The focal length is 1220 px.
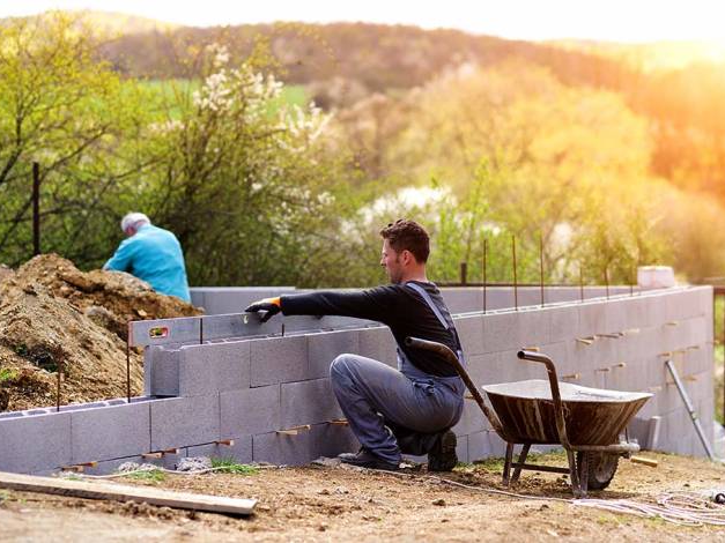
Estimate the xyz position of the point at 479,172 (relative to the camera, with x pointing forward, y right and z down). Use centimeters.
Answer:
(2000, 191, -162)

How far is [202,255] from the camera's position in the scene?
1490 cm

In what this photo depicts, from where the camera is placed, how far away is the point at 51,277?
900 cm

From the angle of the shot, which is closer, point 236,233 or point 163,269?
point 163,269

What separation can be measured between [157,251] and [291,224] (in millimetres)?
5752

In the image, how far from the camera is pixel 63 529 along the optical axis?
4.18 meters

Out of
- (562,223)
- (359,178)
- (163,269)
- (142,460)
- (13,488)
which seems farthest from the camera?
(562,223)

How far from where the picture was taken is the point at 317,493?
5.55 m

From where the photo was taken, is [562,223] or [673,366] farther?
[562,223]

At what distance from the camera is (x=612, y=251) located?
64.8 feet

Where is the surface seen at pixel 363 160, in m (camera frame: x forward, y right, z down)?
(17.27, 0.02, -1.57)

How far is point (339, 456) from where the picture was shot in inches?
263

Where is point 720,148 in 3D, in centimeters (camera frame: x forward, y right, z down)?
(5795, 1710, -588)

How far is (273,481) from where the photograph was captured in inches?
228

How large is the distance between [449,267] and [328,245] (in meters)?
2.70

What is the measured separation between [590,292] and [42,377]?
22.3 ft

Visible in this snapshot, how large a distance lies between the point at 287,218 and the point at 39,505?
1126 centimetres

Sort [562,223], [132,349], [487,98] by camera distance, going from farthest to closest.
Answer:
[487,98] > [562,223] > [132,349]

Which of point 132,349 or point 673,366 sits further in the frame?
point 673,366

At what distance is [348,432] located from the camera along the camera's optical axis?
6.93 m

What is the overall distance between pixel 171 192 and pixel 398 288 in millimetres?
8802

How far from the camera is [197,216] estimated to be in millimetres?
14701

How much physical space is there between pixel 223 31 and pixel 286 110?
4.39 ft
